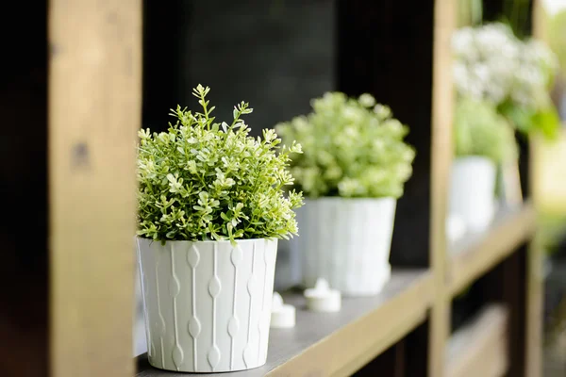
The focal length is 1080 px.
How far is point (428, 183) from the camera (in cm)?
147.2
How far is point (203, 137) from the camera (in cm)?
91.9
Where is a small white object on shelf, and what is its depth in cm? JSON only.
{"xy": [323, 298], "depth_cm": 117.9}
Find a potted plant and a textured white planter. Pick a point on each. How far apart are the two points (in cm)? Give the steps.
Potted plant: at (210, 237), depth ≈ 91.0 cm
Textured white planter: at (208, 303), depth ≈ 91.1 cm
Difference in the image plane ≈ 5.6 cm
Depth difference = 91.1 - 91.0 = 0.1 cm
Total distance = √(difference in the image plane² + depth difference²) = √(5.6² + 0.1²) = 5.6 cm
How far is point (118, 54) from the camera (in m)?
0.737
